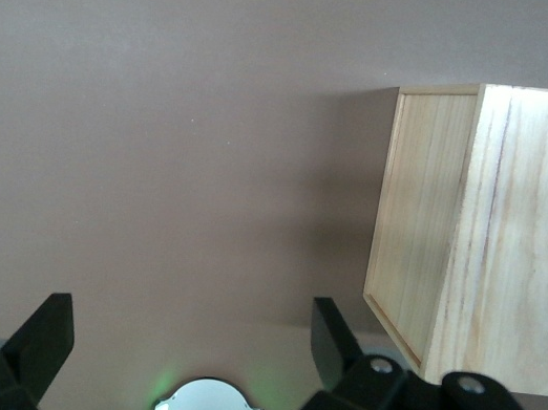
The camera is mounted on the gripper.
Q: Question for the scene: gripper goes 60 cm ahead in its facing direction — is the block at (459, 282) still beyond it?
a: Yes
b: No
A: b
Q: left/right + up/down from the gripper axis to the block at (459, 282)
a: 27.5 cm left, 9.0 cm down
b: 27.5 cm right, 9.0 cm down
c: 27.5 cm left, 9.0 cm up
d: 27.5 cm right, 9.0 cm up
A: b
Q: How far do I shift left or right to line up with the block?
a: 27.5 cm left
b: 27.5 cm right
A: b
